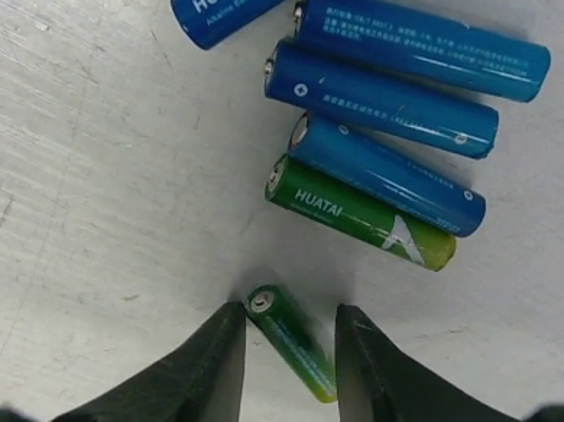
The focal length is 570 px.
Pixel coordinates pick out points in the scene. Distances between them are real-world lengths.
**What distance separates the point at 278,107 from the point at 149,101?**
I get 0.024 m.

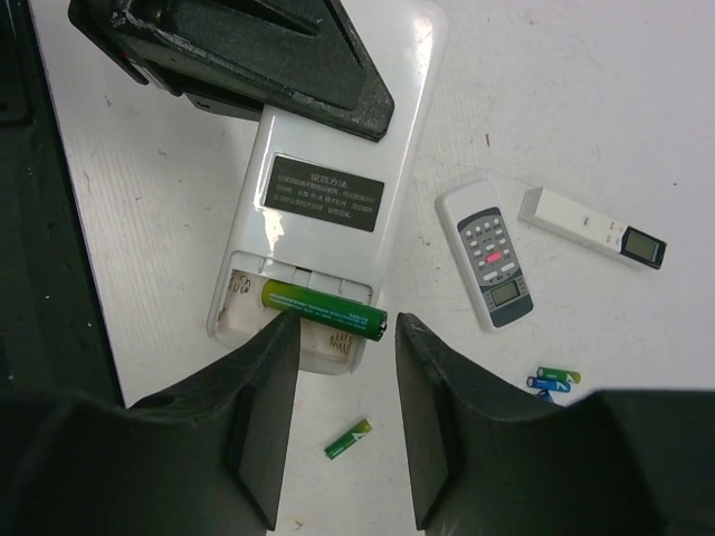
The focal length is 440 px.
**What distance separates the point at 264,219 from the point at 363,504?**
I get 0.330 m.

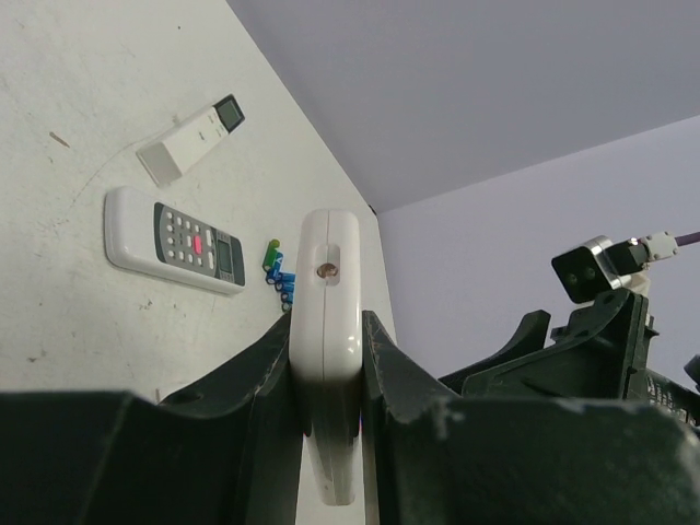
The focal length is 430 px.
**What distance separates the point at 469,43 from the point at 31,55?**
I get 0.584 m.

